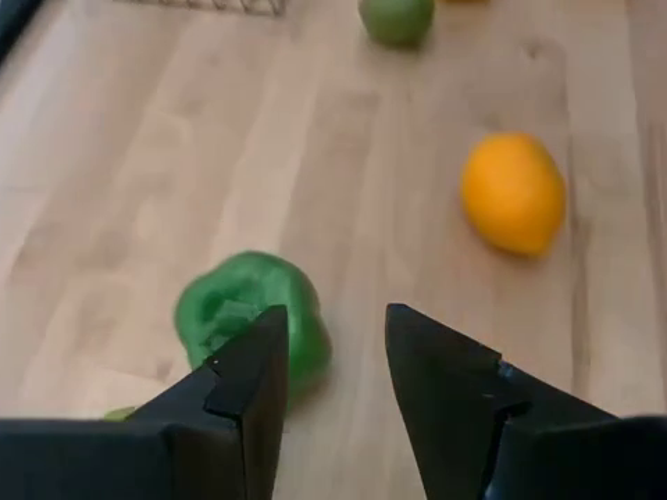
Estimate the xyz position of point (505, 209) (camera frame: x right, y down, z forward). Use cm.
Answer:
(9.9, -2.4, 27.1)

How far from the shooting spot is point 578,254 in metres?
0.302

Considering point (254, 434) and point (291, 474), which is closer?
point (254, 434)

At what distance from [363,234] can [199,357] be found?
14.7cm

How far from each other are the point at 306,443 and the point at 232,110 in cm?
25.6

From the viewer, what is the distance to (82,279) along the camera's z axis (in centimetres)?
29.8

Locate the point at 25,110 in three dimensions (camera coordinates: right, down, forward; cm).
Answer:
(-26.6, -12.1, 36.5)

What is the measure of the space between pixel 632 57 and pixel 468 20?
12.9 cm

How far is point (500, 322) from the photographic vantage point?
28.3cm

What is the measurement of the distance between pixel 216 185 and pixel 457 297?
187mm

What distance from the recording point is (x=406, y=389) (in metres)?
0.093

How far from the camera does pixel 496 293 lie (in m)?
0.291

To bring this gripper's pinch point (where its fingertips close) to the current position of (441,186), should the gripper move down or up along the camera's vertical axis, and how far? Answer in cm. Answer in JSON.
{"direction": "up", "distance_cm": 6.5}

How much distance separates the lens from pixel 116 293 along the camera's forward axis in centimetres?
29.3

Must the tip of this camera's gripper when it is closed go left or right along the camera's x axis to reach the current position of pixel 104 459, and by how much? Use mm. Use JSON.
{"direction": "left", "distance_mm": 18}

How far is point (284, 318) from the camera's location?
3.89 inches

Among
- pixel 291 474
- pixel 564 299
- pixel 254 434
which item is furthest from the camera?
pixel 564 299

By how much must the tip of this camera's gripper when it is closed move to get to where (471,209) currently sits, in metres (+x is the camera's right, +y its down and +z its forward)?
(0.086, -0.046, 0.181)

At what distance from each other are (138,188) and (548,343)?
29.8 centimetres

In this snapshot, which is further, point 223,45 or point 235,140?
point 223,45

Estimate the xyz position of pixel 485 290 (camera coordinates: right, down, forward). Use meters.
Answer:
(0.095, 0.026, 0.292)

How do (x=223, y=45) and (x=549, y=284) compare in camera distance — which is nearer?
(x=549, y=284)

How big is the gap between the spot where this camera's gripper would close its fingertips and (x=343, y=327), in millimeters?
175

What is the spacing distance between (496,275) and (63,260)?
11.66 inches

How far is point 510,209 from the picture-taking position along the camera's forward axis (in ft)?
0.884

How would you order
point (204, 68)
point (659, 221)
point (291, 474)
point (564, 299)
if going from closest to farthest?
point (291, 474) < point (564, 299) < point (659, 221) < point (204, 68)

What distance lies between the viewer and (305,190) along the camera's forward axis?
32.6 cm
